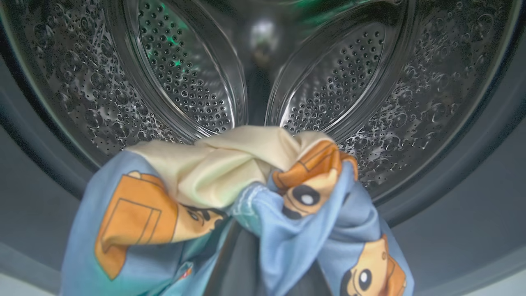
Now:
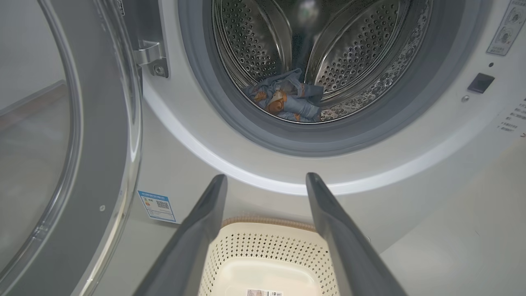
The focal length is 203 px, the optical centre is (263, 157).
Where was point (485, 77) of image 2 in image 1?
out of view
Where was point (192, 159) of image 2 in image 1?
out of view
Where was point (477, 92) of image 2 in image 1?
out of view
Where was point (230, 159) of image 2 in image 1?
out of view
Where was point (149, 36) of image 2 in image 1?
out of view
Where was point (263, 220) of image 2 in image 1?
out of view
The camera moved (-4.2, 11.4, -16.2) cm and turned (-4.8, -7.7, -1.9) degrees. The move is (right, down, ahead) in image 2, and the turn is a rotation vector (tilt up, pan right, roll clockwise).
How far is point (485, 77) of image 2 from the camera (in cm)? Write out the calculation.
Same point in image 1: out of view, so can't triangulate
Estimated depth ≈ 21.4 cm
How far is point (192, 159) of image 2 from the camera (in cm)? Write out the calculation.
Same point in image 1: out of view, so can't triangulate
Estimated depth ≈ 32.5 cm
